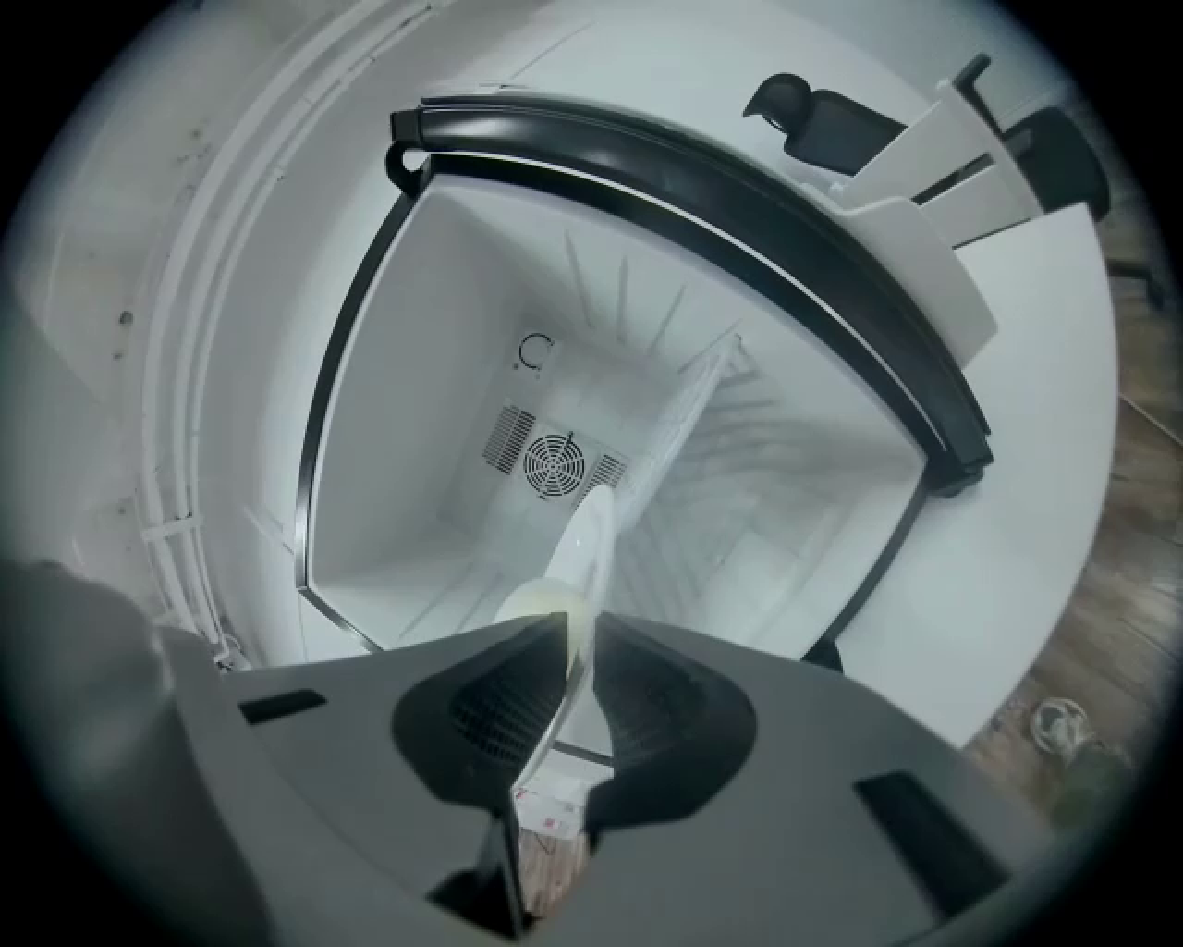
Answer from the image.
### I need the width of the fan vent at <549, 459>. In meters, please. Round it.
around 0.08 m

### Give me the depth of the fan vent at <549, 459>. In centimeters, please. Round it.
around 36 cm

